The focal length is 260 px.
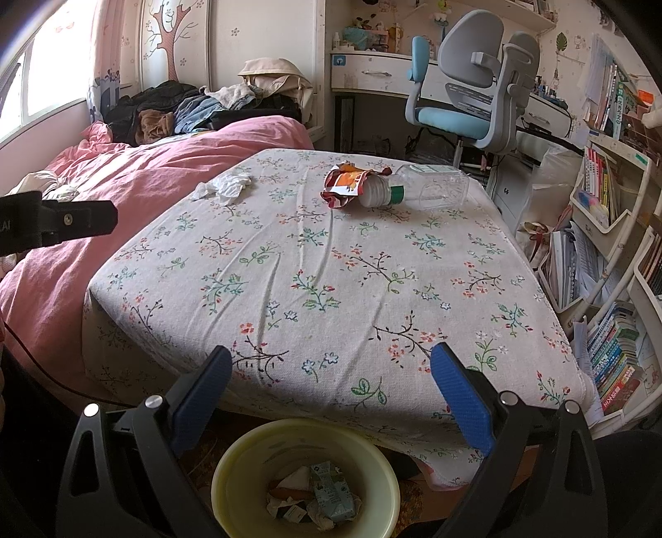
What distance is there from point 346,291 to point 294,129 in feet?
2.102

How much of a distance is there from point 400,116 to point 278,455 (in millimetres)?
1673

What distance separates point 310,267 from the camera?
22.0cm

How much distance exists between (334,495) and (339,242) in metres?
0.410

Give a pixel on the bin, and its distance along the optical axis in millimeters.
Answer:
[232, 468], 224 millimeters

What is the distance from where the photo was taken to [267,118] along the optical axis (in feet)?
2.161

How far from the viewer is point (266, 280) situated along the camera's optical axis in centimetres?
20.6

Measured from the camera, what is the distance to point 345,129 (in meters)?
1.293

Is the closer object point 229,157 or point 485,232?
point 485,232

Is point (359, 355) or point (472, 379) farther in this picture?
point (359, 355)

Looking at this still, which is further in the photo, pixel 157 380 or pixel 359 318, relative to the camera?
pixel 157 380

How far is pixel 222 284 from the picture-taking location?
0.200m

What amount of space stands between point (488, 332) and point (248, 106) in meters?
1.008

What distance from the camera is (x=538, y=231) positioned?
686mm

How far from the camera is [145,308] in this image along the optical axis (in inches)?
6.77

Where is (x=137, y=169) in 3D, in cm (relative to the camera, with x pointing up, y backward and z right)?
(23.4, -39.2, -41.7)

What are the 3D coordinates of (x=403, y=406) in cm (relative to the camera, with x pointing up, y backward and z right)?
(-7.5, -13.1, 4.2)

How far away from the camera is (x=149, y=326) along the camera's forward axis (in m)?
0.167
